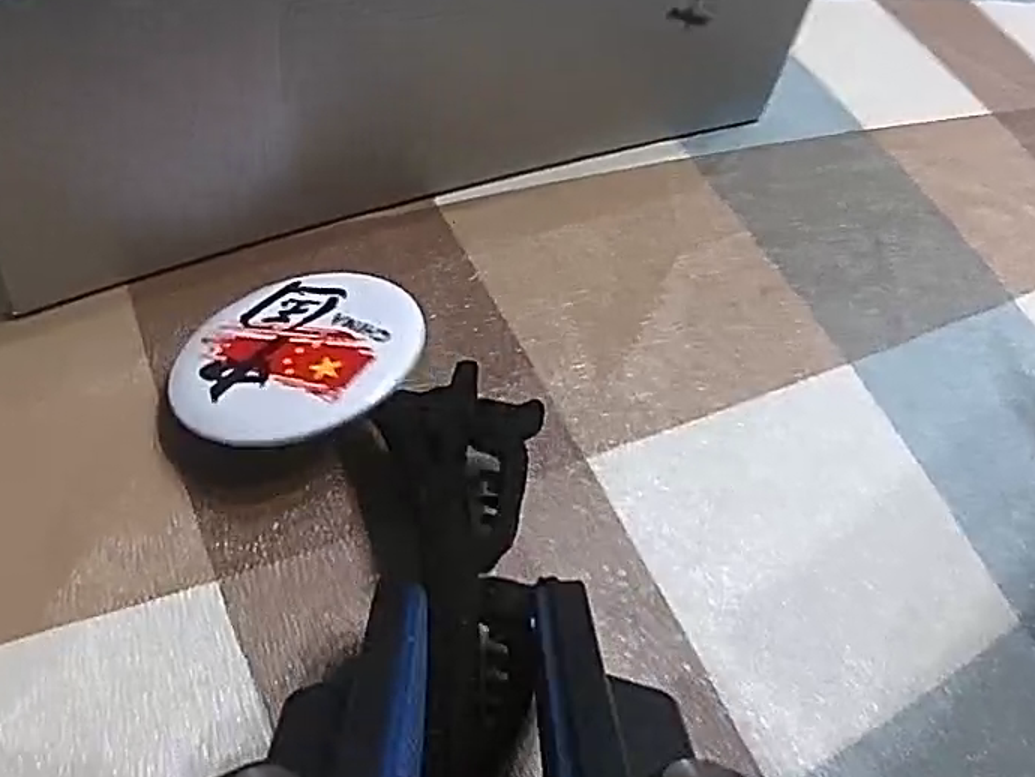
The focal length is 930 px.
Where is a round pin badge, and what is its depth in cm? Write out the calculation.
Location: (297, 357)
Edges: (170, 402), (422, 314)
Apparent size = √((422 − 170)² + (402 − 314)²) = 267 px
Actual size ≈ 4.2 cm
Depth = focal length × actual size / apparent size = 930 × 4.2 / 267 = 14.6 cm
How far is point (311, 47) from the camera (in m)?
0.140
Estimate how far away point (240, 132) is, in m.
0.147
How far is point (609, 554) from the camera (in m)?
0.145
